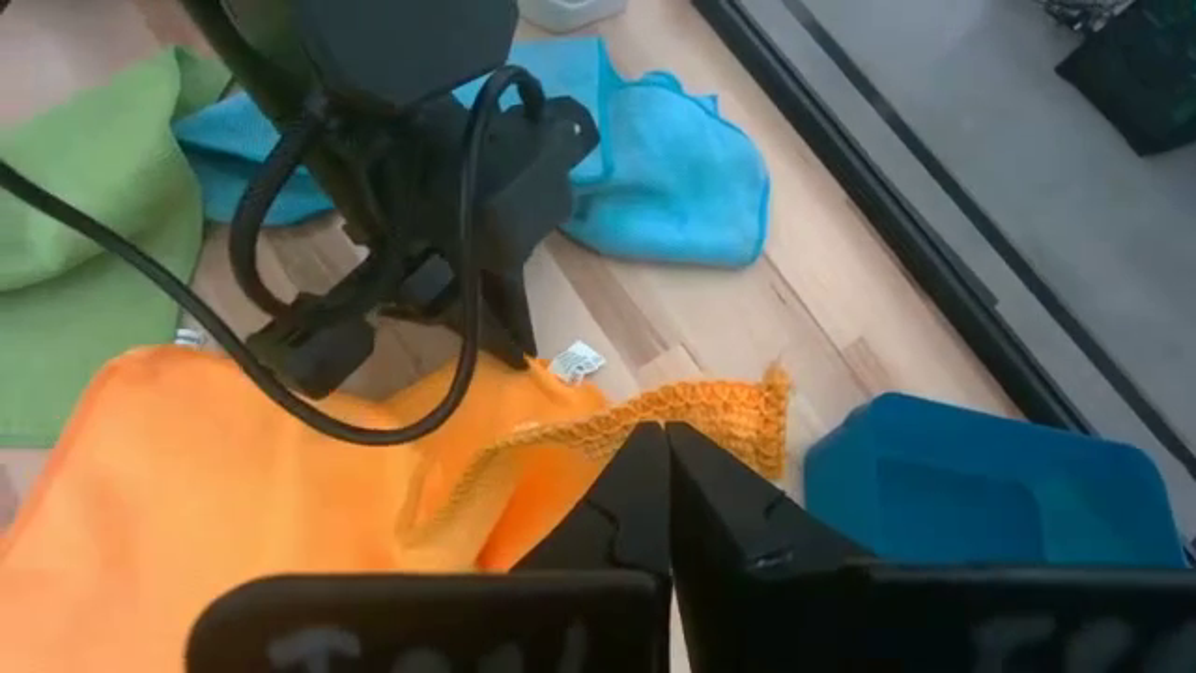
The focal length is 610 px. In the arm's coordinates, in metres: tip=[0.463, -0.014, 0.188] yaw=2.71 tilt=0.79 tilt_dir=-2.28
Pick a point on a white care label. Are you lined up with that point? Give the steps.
White care label: at (580, 361)
Going straight down, the gripper lands at: (514, 531)
Offset right in the picture ≈ 0.033 m
Offset up in the picture ≈ 0.091 m
Picture right, in the arm's axes = (cos(yaw), sin(yaw)) = (cos(2.71), sin(2.71)) = (-0.908, 0.418)
Picture up, in the arm's axes = (-sin(yaw), cos(yaw)) = (-0.418, -0.908)
Move = offset right × picture right + offset up × picture up = 0.033 × (-0.908, 0.418) + 0.091 × (-0.418, -0.908) = (-0.068, -0.069) m
Target = tip + move = (0.463, -0.014) + (-0.068, -0.069) = (0.395, -0.083) m
Length of the move = √((-0.068)² + (-0.069)²) = 0.097 m
Lined up (within 0.02 m)? 0.097 ≥ 0.02, so no
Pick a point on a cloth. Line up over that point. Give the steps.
Cloth: at (197, 498)
Going straight down, the gripper lands at: (514, 531)
Offset right in the picture ≈ -0.134 m
Offset up in the picture ≈ 0.010 m
Picture right, in the arm's axes = (cos(yaw), sin(yaw)) = (cos(2.71), sin(2.71)) = (-0.908, 0.418)
Picture up, in the arm's axes = (-sin(yaw), cos(yaw)) = (-0.418, -0.908)
Move = offset right × picture right + offset up × picture up = -0.134 × (-0.908, 0.418) + 0.010 × (-0.418, -0.908) = (0.117, -0.065) m
Target = tip + move = (0.463, -0.014) + (0.117, -0.065) = (0.580, -0.079) m
Length of the move = √(0.117² + (-0.065)²) = 0.134 m
Lined up before the move (within 0.02 m)? 0.134 ≥ 0.02, so no
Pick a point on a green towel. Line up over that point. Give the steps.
Green towel: at (98, 150)
Going straight down, the gripper lands at: (514, 531)
Offset right in the picture ≈ -0.204 m
Offset up in the picture ≈ 0.161 m
Picture right, in the arm's axes = (cos(yaw), sin(yaw)) = (cos(2.71), sin(2.71)) = (-0.908, 0.418)
Picture up, in the arm's axes = (-sin(yaw), cos(yaw)) = (-0.418, -0.908)
Move = offset right × picture right + offset up × picture up = -0.204 × (-0.908, 0.418) + 0.161 × (-0.418, -0.908) = (0.118, -0.231) m
Target = tip + move = (0.463, -0.014) + (0.118, -0.231) = (0.581, -0.245) m
Length of the move = √(0.118² + (-0.231)²) = 0.259 m
Lined up before the move (within 0.02 m)? 0.259 ≥ 0.02, so no
